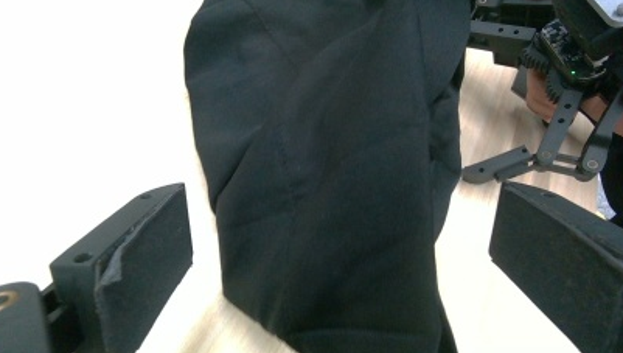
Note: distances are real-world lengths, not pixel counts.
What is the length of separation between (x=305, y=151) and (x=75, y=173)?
0.115 meters

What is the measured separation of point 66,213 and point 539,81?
30.2cm

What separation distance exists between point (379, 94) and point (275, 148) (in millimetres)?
49

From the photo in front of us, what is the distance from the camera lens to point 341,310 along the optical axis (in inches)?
4.04

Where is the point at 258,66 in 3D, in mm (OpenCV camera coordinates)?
(-28, -59, 180)

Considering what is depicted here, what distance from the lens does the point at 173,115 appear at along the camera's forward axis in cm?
19.2

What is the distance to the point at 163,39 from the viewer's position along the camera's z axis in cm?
21.8

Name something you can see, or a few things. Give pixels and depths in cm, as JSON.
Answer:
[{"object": "black cloth", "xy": [328, 167], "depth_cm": 12.3}]

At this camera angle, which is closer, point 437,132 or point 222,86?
point 437,132

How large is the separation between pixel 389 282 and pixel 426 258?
0.041ft

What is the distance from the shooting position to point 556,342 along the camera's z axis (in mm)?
200

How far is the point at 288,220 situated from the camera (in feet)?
0.430

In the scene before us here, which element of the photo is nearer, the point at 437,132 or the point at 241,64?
the point at 437,132

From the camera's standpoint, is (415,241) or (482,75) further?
(482,75)

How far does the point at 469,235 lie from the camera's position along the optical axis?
219 millimetres

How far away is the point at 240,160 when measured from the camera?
0.155 meters

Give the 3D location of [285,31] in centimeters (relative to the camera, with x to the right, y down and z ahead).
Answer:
(-1.4, -7.9, 18.4)

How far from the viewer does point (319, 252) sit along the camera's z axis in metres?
0.110
